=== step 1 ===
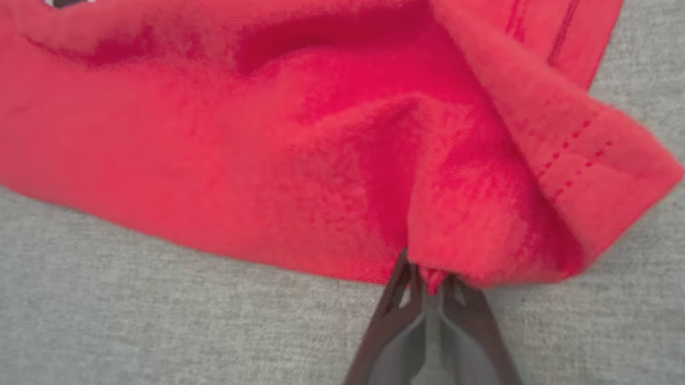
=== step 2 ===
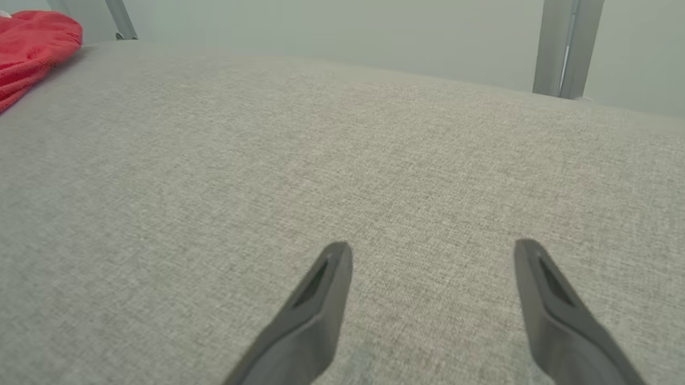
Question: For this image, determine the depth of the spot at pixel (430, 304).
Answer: The camera depth at the spot at pixel (430, 304) is 13.2 cm.

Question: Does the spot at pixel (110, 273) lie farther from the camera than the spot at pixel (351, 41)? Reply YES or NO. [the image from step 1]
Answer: YES

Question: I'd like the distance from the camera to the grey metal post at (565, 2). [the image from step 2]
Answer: The depth of the grey metal post at (565, 2) is 49.0 cm.

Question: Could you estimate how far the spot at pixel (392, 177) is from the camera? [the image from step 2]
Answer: The spot at pixel (392, 177) sits 19.7 cm from the camera.

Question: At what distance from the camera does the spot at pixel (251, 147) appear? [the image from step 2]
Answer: Looking through the camera, the spot at pixel (251, 147) is about 24.1 cm away.

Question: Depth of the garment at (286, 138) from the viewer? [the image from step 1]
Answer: The garment at (286, 138) appears at a camera distance of 11.2 cm.

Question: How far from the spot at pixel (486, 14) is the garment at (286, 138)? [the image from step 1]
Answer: Between the garment at (286, 138) and the spot at pixel (486, 14), the distance is 6.8 cm.

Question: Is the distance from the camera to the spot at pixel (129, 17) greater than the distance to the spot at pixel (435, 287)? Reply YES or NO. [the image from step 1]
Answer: YES

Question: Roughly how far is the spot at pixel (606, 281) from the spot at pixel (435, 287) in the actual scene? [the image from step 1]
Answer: The distance from the spot at pixel (606, 281) to the spot at pixel (435, 287) is 3.9 cm.

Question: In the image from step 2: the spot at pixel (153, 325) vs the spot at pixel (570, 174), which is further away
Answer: Of the pair the spot at pixel (153, 325) and the spot at pixel (570, 174), the one farther out is the spot at pixel (570, 174).

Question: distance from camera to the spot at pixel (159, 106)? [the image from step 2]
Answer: As far as I can tell, the spot at pixel (159, 106) is 31.2 cm from the camera.

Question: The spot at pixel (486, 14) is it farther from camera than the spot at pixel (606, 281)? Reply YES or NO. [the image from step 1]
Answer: YES

